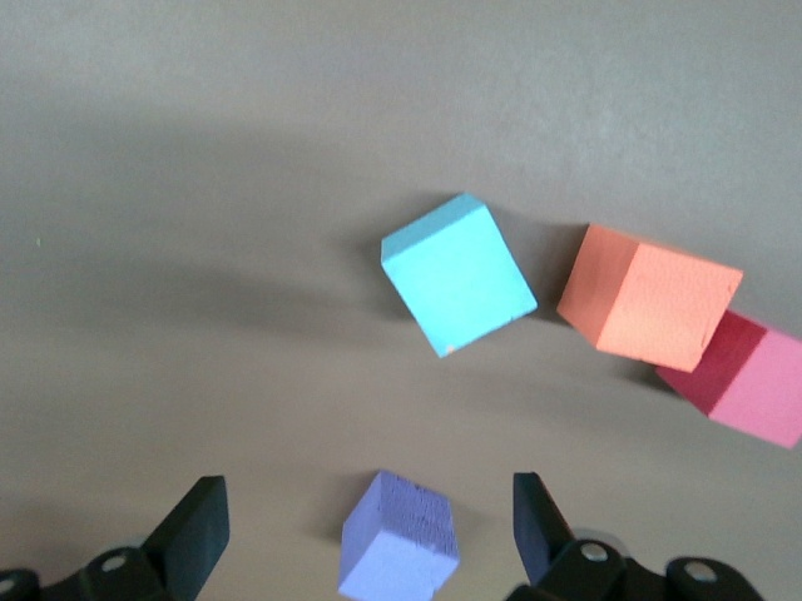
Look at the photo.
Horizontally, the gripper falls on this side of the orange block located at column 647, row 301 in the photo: left
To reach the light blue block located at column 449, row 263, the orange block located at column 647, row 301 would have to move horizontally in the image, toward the left.
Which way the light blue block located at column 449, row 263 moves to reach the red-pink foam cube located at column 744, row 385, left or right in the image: right.
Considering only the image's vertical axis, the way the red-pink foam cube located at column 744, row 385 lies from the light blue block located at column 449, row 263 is down.
